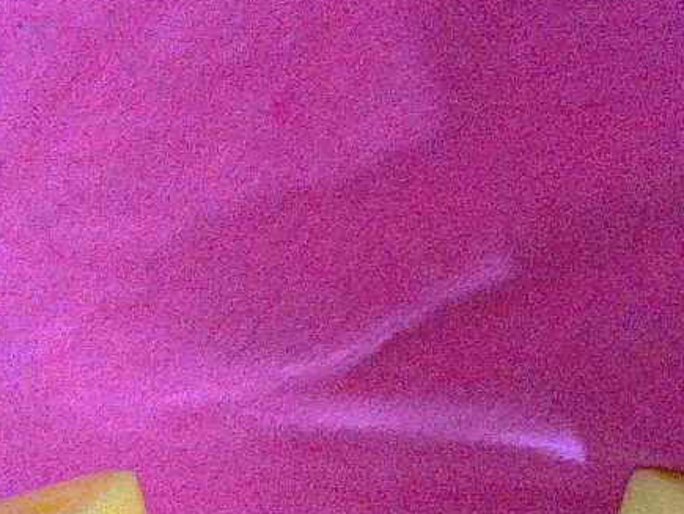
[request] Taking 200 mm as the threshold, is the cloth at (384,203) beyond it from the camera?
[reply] No
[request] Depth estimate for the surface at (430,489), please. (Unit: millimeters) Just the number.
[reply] 104
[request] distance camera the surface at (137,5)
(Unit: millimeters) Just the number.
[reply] 88
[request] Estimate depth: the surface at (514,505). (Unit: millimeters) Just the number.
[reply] 99
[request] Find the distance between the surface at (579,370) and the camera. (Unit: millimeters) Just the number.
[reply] 84
